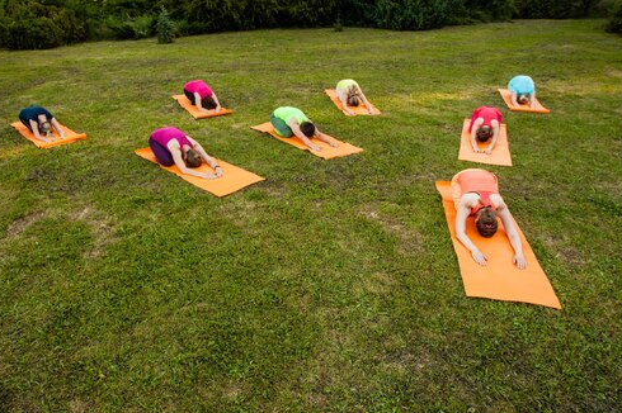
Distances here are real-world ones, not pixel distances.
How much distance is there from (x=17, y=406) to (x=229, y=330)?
4.22 feet

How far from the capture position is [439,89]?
820 centimetres

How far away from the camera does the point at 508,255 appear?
136 inches

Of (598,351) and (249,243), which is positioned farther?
(249,243)

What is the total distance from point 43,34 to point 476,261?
1567 cm

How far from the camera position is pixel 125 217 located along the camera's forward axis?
12.6ft

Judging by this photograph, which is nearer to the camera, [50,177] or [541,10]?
[50,177]

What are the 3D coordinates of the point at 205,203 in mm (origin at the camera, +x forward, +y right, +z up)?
(4111, -1164, 29)

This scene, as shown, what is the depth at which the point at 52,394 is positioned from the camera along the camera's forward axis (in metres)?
2.19

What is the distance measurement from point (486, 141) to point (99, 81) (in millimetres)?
8222

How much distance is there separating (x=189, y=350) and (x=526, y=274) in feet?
9.06

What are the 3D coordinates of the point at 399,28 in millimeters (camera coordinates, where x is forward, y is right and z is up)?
(16661, 3762, 7617)

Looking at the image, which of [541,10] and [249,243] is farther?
[541,10]

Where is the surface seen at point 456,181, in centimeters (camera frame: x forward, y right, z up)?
(418, 158, 26)

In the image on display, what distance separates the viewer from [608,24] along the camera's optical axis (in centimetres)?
1467

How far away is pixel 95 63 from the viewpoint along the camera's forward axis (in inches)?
413

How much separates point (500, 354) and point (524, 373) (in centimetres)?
17

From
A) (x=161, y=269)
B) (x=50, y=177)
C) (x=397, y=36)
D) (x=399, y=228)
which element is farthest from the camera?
(x=397, y=36)

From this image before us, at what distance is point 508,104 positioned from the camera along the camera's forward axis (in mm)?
7245

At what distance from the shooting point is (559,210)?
4.08 m

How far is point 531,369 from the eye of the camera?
95.8 inches

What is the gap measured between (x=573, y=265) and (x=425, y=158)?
2.30 metres

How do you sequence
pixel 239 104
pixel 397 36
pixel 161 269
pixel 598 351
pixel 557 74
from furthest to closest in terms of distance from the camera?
pixel 397 36
pixel 557 74
pixel 239 104
pixel 161 269
pixel 598 351
